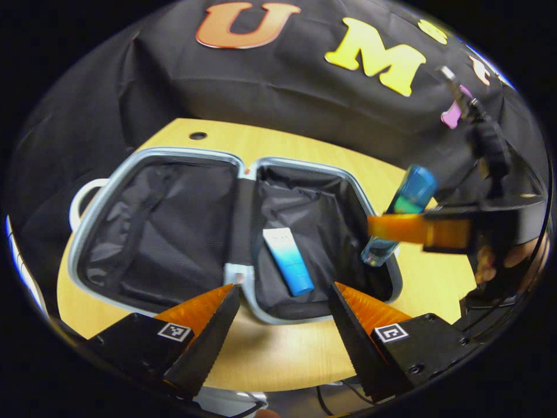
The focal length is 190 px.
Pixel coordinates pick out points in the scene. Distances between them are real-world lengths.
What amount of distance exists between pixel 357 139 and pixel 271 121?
0.332 meters

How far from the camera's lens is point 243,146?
19.36 inches

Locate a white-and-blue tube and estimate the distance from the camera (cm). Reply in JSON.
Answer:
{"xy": [288, 261], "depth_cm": 25.0}

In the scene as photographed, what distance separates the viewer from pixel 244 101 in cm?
50.8

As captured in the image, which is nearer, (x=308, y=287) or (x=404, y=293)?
(x=308, y=287)

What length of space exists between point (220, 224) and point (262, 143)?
1.212ft

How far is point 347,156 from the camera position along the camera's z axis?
616 mm

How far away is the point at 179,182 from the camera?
0.922ft

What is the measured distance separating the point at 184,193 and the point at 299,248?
207 mm

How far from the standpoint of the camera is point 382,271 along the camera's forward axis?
249 millimetres

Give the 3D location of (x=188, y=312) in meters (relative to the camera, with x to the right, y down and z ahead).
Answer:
(-0.057, 0.071, 0.088)

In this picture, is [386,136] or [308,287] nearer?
[308,287]

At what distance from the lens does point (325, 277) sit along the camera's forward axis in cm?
26.0

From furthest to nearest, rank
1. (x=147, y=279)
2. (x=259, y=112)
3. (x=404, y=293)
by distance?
(x=259, y=112) > (x=404, y=293) > (x=147, y=279)

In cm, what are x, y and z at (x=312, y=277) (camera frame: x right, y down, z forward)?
(4.9, 11.4, 25.4)

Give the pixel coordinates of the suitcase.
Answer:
(93, 232)

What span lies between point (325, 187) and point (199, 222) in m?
0.272

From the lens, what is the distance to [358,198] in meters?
0.350

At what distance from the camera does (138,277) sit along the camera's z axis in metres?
0.170
